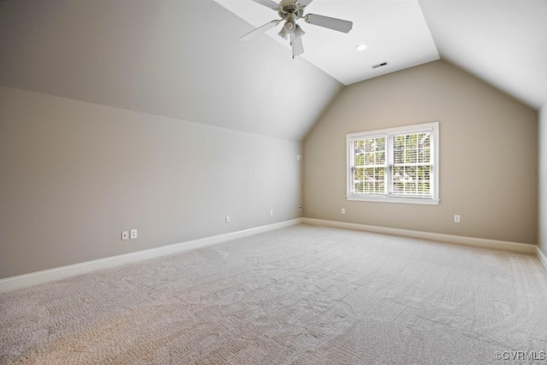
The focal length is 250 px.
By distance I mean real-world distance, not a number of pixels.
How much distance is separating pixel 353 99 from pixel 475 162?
2.68 m

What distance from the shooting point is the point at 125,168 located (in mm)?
3519

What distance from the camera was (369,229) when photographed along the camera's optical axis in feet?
18.1

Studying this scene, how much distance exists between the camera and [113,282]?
2.84 metres

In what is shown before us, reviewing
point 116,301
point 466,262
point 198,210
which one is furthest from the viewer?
point 198,210

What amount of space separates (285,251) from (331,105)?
381 cm

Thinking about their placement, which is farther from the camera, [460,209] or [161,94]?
[460,209]

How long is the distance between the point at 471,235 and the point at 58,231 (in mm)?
6162

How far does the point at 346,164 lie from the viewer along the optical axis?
232 inches

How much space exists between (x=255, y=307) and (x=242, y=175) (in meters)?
3.18

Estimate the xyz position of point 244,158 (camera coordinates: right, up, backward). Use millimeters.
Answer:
(-596, 501, -5221)

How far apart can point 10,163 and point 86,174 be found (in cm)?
67

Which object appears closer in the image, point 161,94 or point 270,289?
point 270,289

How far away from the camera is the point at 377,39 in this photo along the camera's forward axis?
3.85 metres

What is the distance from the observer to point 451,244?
14.5ft

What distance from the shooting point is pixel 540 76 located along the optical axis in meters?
2.83

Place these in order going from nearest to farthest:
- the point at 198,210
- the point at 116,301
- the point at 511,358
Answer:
the point at 511,358 → the point at 116,301 → the point at 198,210

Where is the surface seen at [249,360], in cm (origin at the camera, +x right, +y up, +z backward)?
(-15, -114, -161)

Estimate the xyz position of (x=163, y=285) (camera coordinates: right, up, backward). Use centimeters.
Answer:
(-120, -113, -275)

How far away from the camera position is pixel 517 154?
3.98 m

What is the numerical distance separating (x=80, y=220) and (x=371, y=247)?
4.25 metres

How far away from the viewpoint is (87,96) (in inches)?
124

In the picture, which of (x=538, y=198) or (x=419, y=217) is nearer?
(x=538, y=198)
